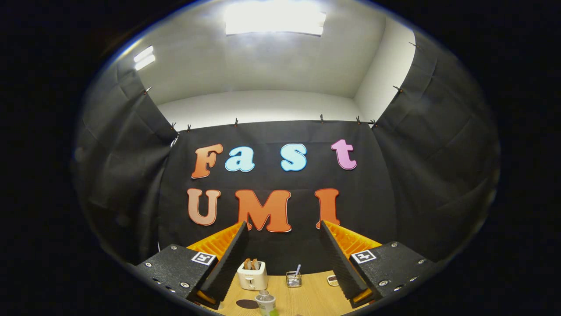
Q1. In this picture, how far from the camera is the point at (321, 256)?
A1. Approx. 65.4 cm

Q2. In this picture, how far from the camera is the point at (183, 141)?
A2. Approx. 115.1 cm

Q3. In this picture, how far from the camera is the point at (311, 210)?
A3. Approx. 79.2 cm

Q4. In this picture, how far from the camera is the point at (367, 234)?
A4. Approx. 69.4 cm

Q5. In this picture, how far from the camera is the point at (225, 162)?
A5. Approx. 100.3 cm

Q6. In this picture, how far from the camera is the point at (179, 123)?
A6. Approx. 192.2 cm

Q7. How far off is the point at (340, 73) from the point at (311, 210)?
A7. Approx. 255.4 cm

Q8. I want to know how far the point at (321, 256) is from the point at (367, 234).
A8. Approx. 32.8 cm

